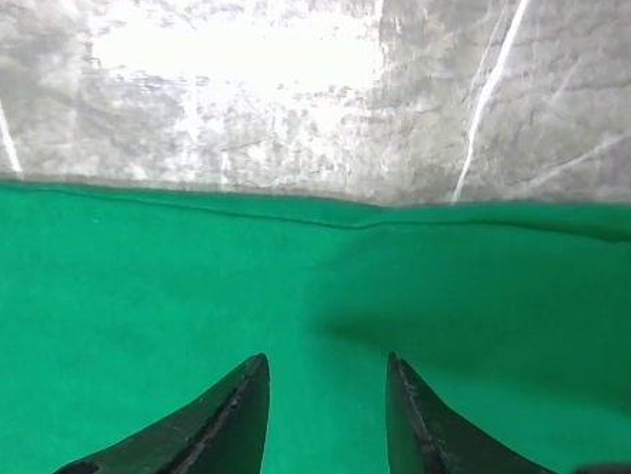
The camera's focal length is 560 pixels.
> The green cloth at pixel 53,317 sits on which side of the fingers, left or right? Use a full sentence.
To grasp the green cloth at pixel 53,317, the jaws have to slide left.
> Project the fingertip-to-green cloth at pixel 53,317 vector onto the approach axis: how long is it? Use a full sentence.
The approach depth from the fingertips to the green cloth at pixel 53,317 is about 3.5 centimetres.
